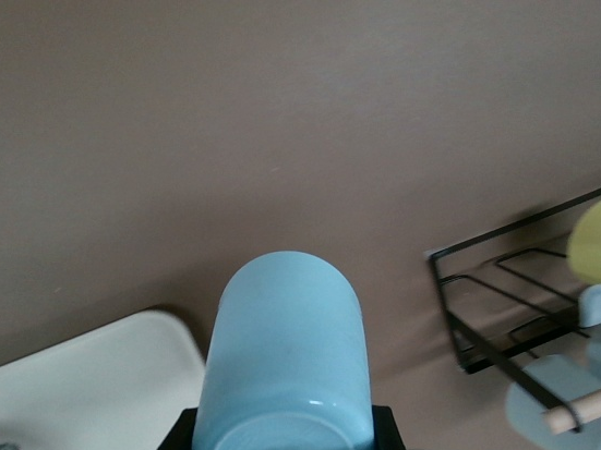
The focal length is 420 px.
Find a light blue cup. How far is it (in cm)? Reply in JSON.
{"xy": [283, 441], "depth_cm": 12.3}
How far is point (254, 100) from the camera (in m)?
0.340
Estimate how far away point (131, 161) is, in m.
0.338
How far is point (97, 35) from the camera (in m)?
0.313
